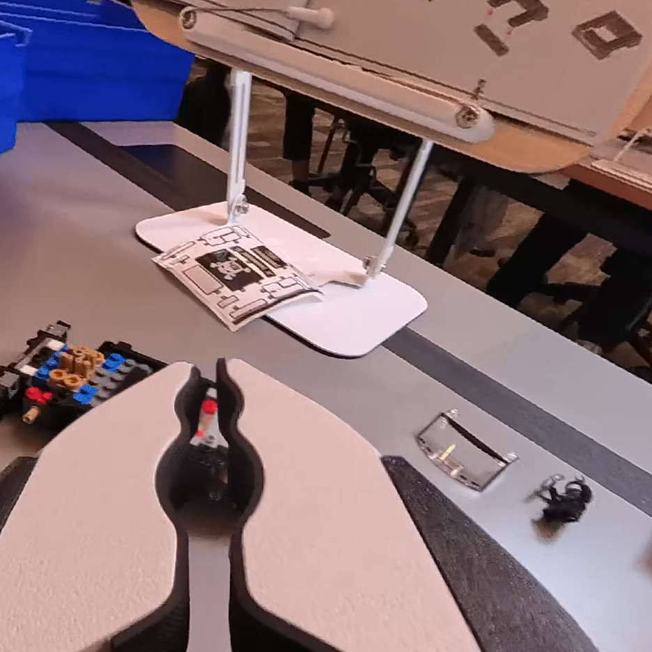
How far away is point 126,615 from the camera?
0.201ft

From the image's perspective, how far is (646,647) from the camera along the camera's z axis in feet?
0.91

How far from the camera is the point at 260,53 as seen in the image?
0.38 m

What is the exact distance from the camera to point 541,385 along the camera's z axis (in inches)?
18.57

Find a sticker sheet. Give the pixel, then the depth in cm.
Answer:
(237, 274), 43.1 cm

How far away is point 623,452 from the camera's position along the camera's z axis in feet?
1.40

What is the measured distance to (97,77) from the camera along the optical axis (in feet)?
2.13

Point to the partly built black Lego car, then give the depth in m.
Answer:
[64,375], 0.250 m

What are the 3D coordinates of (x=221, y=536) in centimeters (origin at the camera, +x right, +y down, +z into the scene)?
(-4.9, 9.5, 23.8)

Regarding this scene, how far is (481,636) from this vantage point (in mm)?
68

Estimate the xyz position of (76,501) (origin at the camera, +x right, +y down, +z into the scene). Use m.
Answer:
(-0.039, 0.027, 0.077)

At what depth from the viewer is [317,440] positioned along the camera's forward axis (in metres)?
0.10
